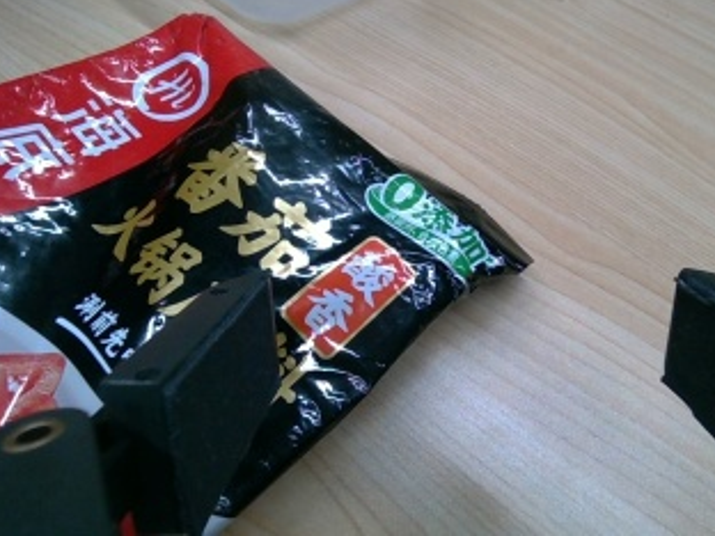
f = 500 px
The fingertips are 5 cm off the table.
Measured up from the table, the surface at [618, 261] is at 0 cm.
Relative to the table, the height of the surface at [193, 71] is 3 cm.
